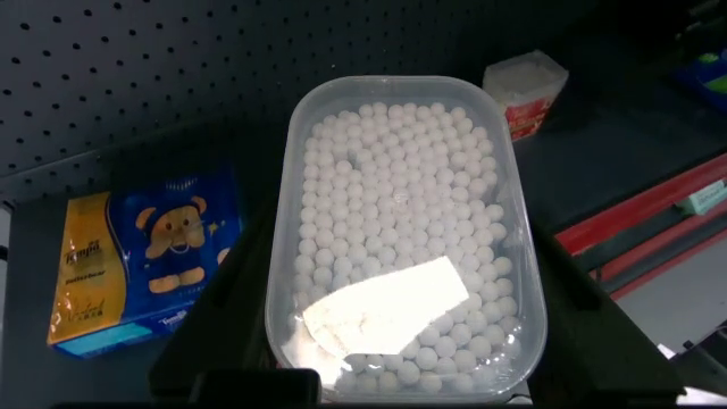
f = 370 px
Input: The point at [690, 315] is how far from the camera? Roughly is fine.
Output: Looking through the camera, the point at [690, 315] is about 1.29 metres away.
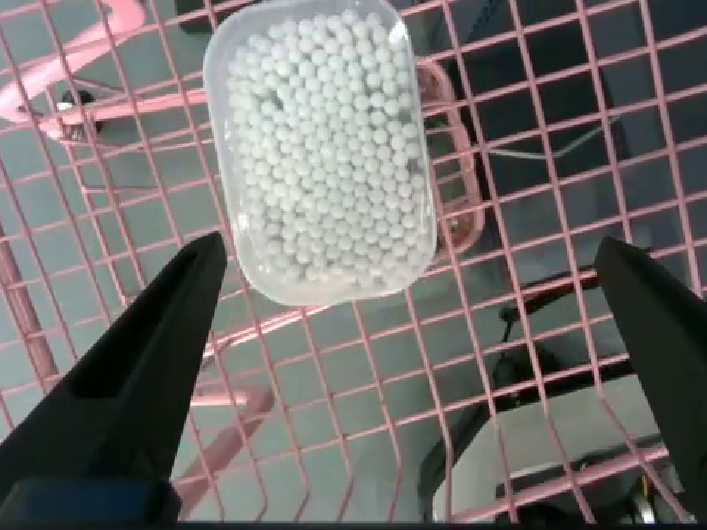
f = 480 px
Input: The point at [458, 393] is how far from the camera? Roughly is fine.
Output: Looking through the camera, the point at [458, 393] is about 0.37 metres away.
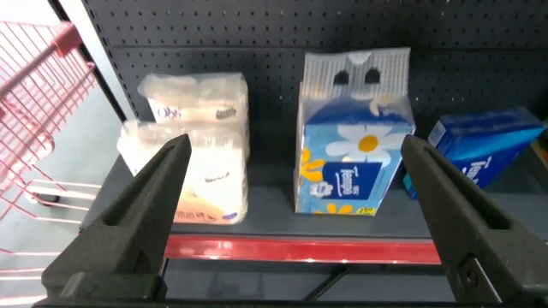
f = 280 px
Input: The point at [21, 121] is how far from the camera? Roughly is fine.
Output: Looking through the camera, the point at [21, 121] is about 0.43 metres away.
